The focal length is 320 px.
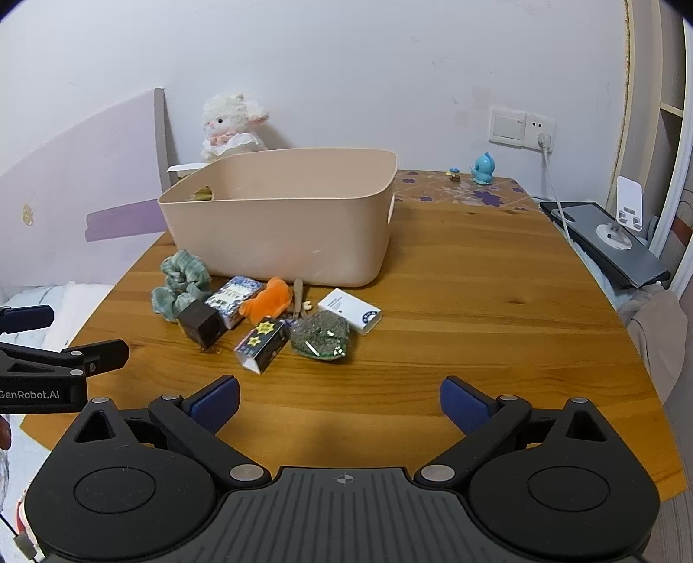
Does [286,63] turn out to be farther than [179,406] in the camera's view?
Yes

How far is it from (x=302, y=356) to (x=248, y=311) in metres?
0.076

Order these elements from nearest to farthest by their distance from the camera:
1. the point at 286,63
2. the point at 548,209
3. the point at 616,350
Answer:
the point at 616,350
the point at 286,63
the point at 548,209

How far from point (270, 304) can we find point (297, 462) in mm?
165

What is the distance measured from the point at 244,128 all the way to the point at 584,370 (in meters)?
0.725

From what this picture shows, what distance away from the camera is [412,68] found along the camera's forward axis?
55.1cm

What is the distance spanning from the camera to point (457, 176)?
647 mm

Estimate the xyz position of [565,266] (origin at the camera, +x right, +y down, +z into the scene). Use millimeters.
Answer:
(330, -59, 398)

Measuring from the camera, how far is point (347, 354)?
1.011 ft

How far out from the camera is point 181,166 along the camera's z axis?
0.557 m

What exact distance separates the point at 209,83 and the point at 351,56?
346 millimetres

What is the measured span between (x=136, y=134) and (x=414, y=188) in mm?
712

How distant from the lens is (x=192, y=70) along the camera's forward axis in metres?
0.576

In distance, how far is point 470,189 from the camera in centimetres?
61.6

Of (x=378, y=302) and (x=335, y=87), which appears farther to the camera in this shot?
(x=335, y=87)

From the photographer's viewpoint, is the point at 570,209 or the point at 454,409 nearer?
the point at 454,409

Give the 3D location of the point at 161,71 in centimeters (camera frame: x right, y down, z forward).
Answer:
(-46.6, -60.2, 56.9)

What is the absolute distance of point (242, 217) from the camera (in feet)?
1.069

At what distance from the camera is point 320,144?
0.699m

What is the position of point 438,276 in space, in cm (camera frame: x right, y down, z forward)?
(11.8, -3.7, 39.2)

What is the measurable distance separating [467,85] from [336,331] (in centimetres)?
64.2

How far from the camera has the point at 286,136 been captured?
2.272 feet

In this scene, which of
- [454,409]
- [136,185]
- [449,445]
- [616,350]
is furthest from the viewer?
[136,185]
